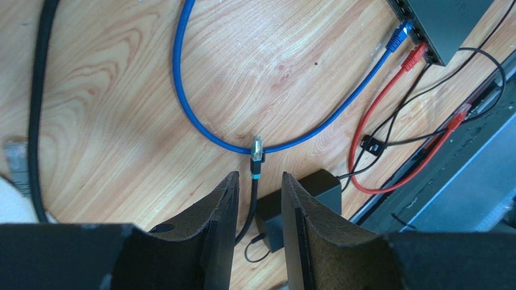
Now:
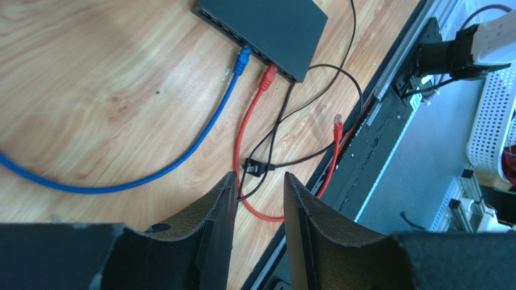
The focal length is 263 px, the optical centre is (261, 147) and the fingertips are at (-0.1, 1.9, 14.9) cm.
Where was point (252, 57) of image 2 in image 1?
[408, 32]
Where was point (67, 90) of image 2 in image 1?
[247, 56]
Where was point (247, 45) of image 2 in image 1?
[412, 19]
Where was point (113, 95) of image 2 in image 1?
[280, 63]
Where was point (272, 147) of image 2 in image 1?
[391, 127]
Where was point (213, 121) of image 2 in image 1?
[354, 97]
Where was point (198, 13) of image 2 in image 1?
out of view
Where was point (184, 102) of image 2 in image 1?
[334, 76]
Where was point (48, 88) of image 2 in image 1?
[234, 51]
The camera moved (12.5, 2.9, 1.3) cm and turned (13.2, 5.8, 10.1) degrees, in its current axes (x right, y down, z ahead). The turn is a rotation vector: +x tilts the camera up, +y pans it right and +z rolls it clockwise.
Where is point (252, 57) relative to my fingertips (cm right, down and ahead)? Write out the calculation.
Same point in image 1: (408, 32)
Lens distortion: small
With the camera's turn undone = (408, 32) rotated by (-13.2, -5.8, -10.1) degrees = (351, 83)
Parallax in x = 351 − 252 = 99 px
Pixels from centre = 351 − 261 = 90 px
Depth = (focal length × move right − pixels from centre × move ahead) ÷ parallax = (263 × 12.5 − 90 × 1.3) ÷ 99 = (3287.5 − 117) ÷ 99 = 3170.5 ÷ 99 = 32.0 cm
Right of the camera = (x − centre x) × depth ÷ focal length = (252 − 261) × 32.0 ÷ 263 = -1.1 cm
Down from the camera = (y − centre y) × depth ÷ focal length = (57 − 147) × 32.0 ÷ 263 = -11.0 cm
Offset = (right, down, depth) − fingertips = (-1.1, -11.0, 32.0) − (-0.1, 1.9, 14.9) = (-1.0, -12.9, 17.1) cm
Between the fingers? no
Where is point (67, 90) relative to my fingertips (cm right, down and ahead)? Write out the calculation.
Same point in image 1: (247, 56)
Lens distortion: small
With the camera's turn undone = (247, 56) rotated by (-13.2, -5.8, -10.1) degrees = (211, 125)
Parallax in x = 211 − 67 = 144 px
Pixels from centre = 211 − 261 = -50 px
Depth = (focal length × move right − pixels from centre × move ahead) ÷ parallax = (263 × 12.5 − (-50) × 1.3) ÷ 144 = (3287.5 − (-65)) ÷ 144 = 3352.5 ÷ 144 = 23.3 cm
Right of the camera ≈ -17.5 cm
Down from the camera ≈ -5.1 cm
Offset = (right, down, depth) − fingertips = (-17.5, -5.1, 23.3) − (-0.1, 1.9, 14.9) = (-17.4, -7.0, 8.4) cm
Between the fingers? no
